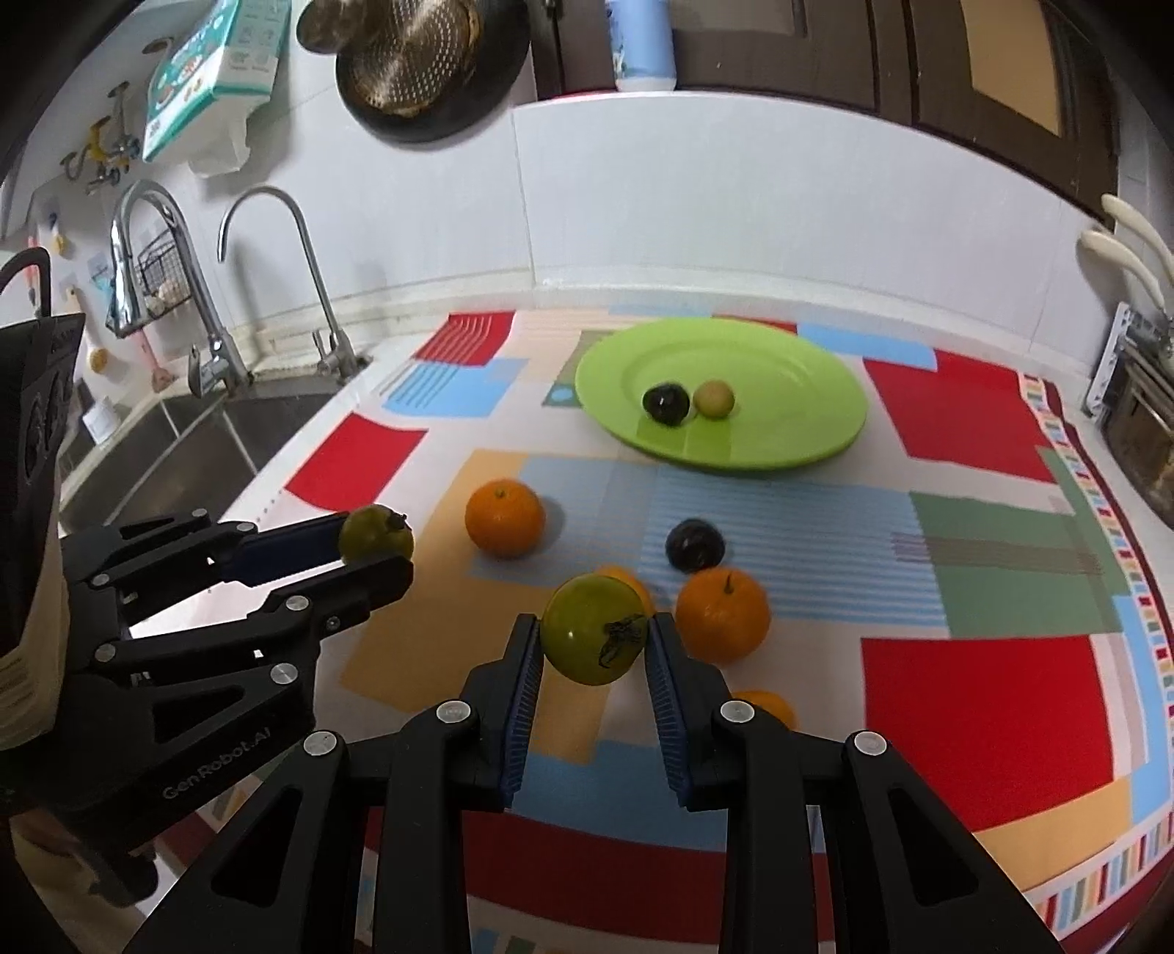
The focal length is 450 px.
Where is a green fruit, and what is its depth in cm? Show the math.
Pixel: (593, 630)
Edges: (562, 674), (623, 583)
Apparent size = √((623 − 562)² + (674 − 583)²) = 110 px
Actual size ≈ 2.9 cm
Distance from the camera = focal length × actual size ÷ apparent size = 450 × 2.9 ÷ 110 = 11.9 cm
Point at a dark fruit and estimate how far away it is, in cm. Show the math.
Pixel: (695, 544)
Edges: (666, 554), (721, 536)
Apparent size = √((721 − 666)² + (554 − 536)²) = 58 px
Actual size ≈ 2.7 cm
Distance from the camera = focal length × actual size ÷ apparent size = 450 × 2.7 ÷ 58 = 20.9 cm
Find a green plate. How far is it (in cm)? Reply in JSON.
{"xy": [800, 409], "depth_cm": 29.6}
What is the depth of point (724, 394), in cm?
28.3
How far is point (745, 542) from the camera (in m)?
0.225
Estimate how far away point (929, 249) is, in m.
0.298
